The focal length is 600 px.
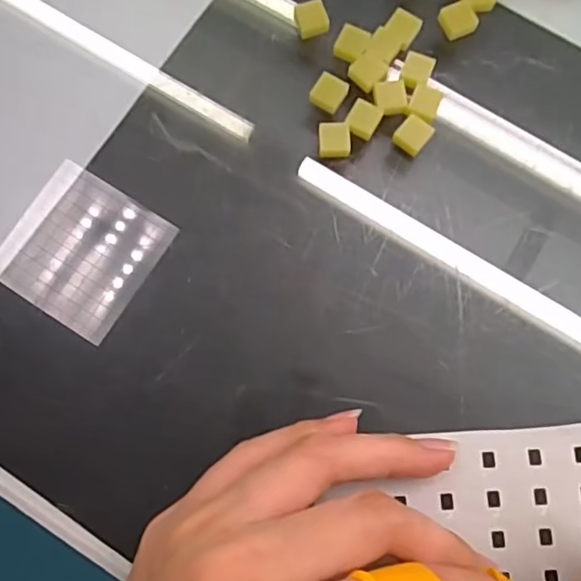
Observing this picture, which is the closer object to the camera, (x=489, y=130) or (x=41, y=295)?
(x=489, y=130)

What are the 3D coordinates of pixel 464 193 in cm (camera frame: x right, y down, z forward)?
(27.9, -15.6, 98.6)

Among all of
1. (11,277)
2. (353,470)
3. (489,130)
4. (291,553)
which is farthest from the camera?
(11,277)

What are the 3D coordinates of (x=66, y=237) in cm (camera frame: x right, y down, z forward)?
(-97.8, -23.1, 258.0)

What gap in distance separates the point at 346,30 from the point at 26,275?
249.3 centimetres

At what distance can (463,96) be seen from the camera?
3.085 ft

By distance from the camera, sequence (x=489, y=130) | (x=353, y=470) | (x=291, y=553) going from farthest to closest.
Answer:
(x=489, y=130) > (x=353, y=470) > (x=291, y=553)

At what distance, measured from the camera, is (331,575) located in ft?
0.48

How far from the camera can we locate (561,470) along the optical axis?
7.50 inches

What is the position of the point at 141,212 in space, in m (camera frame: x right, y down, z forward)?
(-0.624, -0.327, 2.494)

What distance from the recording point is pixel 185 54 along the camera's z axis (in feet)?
3.17

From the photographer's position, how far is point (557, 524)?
7.34 inches

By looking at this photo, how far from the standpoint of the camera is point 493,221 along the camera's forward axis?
987 mm

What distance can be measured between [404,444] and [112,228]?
2473 millimetres

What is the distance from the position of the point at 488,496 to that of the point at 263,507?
7.6 cm

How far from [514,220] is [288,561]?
92.2cm

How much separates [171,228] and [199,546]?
2.43m

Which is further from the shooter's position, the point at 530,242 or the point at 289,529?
the point at 530,242

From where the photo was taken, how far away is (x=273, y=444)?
0.17 metres

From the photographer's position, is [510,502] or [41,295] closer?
[510,502]

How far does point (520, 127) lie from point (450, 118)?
0.347 ft

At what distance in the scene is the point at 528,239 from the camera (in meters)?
0.97

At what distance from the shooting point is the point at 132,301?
8.142ft
